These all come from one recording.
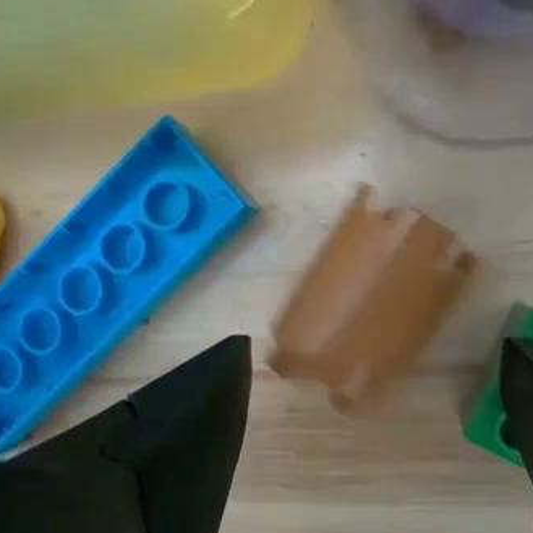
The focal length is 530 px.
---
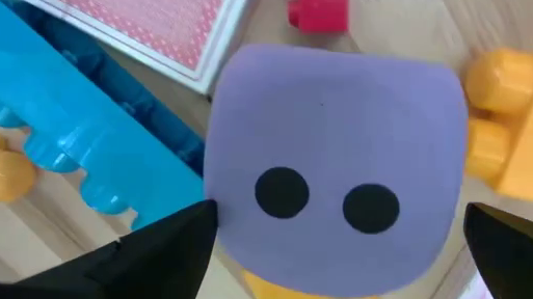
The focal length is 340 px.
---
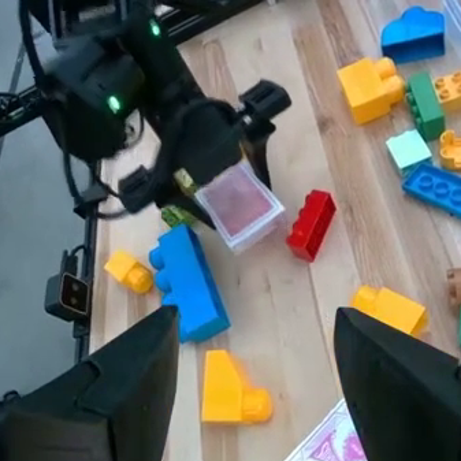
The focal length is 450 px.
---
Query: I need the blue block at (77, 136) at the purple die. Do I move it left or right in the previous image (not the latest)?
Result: right
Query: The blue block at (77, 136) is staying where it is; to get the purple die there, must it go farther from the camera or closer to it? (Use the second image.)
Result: farther
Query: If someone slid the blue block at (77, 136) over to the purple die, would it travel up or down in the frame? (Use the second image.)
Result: down
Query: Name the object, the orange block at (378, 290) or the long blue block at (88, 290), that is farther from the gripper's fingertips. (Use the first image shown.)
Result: the long blue block
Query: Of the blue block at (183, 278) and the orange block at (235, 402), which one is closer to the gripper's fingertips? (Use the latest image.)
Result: the orange block
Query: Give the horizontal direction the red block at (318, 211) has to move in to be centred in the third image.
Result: left
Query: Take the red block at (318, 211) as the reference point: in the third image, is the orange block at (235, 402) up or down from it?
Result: down
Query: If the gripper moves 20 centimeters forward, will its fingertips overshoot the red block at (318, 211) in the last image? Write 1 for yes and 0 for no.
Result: 0
